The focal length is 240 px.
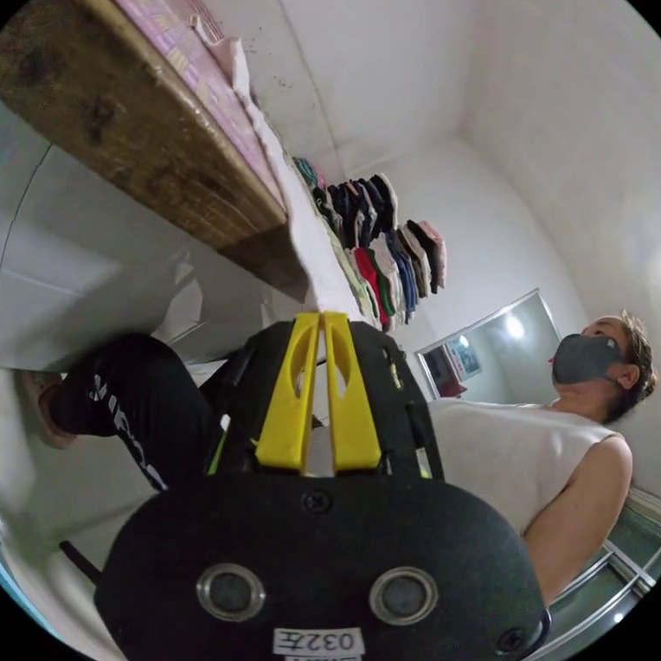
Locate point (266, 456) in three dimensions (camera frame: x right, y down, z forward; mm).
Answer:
(-18, 36, 63)

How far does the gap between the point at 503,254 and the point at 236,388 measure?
107.42 inches

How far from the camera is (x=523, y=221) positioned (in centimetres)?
198.9

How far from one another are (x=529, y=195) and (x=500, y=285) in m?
1.20

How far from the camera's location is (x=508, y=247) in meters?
2.00

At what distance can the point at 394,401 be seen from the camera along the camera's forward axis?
0.08 m

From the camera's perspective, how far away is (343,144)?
201.2 cm

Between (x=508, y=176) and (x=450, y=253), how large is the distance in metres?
1.37

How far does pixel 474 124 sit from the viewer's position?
1.87 meters

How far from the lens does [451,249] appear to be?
2.11 metres

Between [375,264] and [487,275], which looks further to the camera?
[487,275]

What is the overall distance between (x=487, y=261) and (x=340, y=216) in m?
1.73

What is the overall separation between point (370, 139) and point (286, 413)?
284.5 centimetres

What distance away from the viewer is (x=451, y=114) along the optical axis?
1.87 meters

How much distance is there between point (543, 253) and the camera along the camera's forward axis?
6.291 feet

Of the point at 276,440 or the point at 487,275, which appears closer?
the point at 276,440

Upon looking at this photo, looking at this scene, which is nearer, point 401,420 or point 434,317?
point 401,420

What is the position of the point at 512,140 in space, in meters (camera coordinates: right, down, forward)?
(1.921, -1.938, 1.593)

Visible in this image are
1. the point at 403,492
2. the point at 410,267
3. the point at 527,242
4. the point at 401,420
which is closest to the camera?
the point at 403,492

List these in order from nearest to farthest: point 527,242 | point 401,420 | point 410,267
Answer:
point 401,420, point 410,267, point 527,242

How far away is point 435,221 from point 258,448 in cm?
263.1

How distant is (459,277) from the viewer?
6.790ft

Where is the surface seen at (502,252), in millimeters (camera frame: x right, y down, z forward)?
(1743, -763, 2010)
